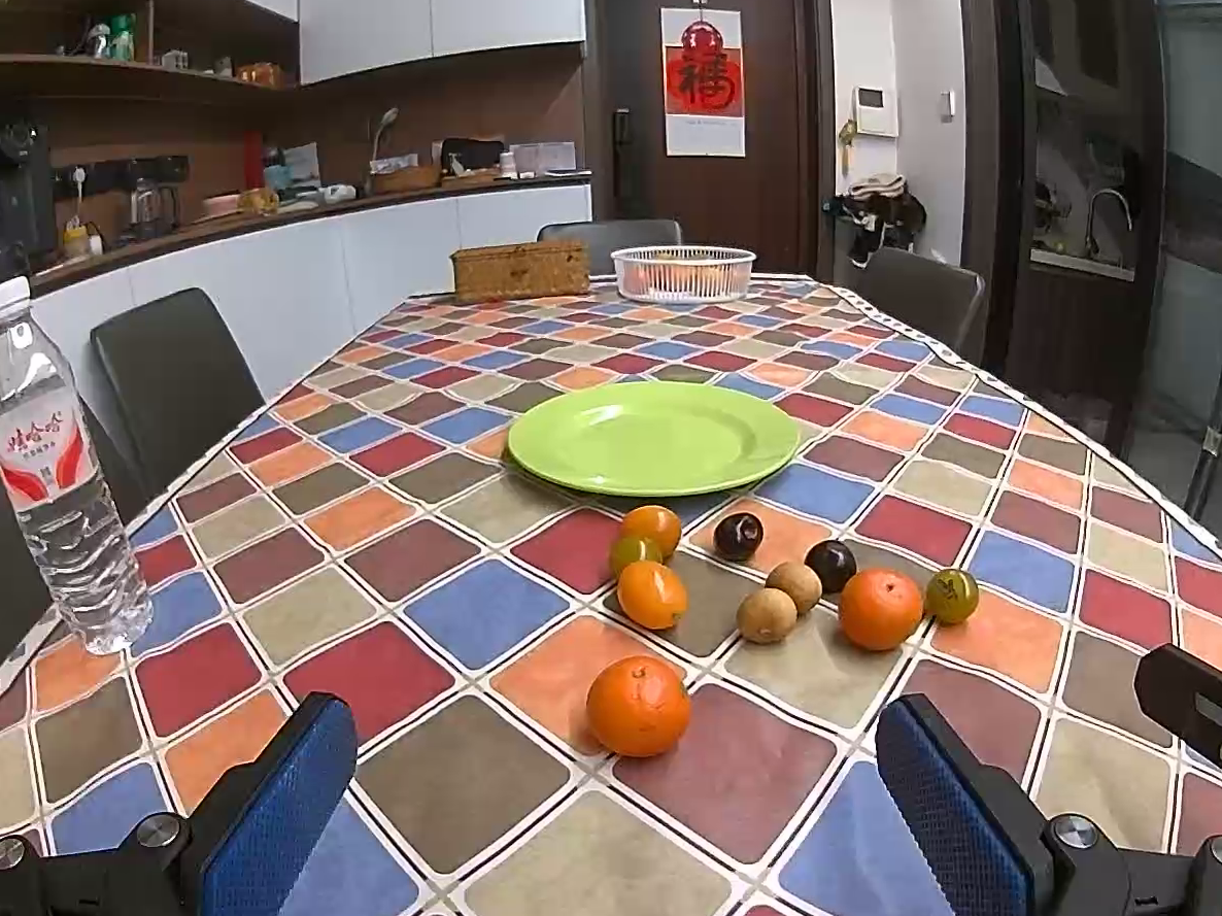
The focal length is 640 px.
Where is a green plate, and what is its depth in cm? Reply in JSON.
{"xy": [643, 438], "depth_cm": 50.2}
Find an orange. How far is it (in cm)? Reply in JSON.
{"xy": [637, 703], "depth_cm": 22.8}
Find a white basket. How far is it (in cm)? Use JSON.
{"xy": [649, 271], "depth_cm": 102.3}
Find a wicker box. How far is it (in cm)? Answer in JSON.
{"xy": [540, 266], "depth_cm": 110.0}
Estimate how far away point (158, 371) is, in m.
0.92
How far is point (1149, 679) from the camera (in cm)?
11.1
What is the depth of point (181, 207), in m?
1.47
